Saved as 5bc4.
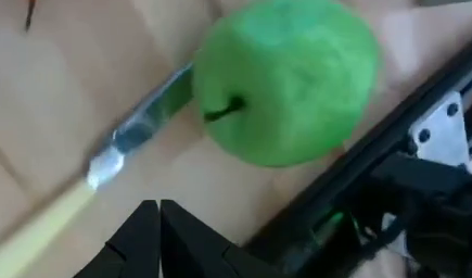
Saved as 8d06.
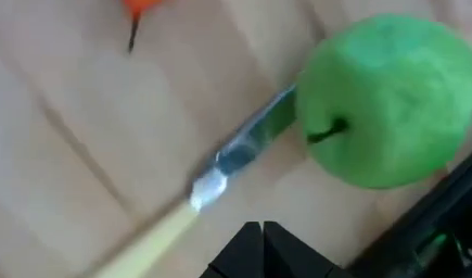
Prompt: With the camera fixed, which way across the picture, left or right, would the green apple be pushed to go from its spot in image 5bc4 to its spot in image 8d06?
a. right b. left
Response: a.

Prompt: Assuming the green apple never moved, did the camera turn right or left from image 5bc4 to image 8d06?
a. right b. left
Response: b.

